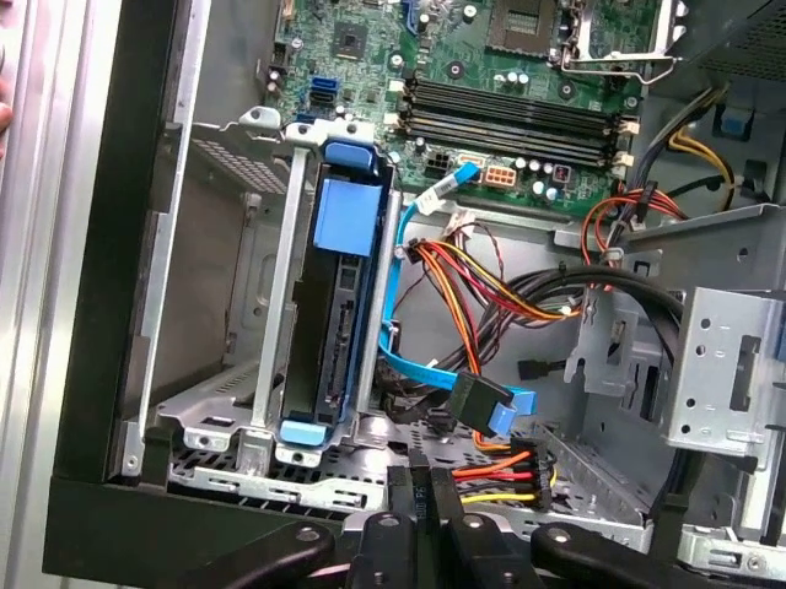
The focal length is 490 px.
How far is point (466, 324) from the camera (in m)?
0.27
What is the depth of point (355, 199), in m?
0.18
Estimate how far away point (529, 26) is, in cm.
32.2
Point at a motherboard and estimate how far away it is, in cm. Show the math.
Position in the image: (459, 82)
Edges: (267, 91), (637, 111)
Size in pixels = √((637 - 267)² + (111 - 91)²) = 371 px
Actual size ≈ 24.7 cm
Distance = focal length · actual size / size in pixels = 490 · 24.7 / 371 = 32.6 cm
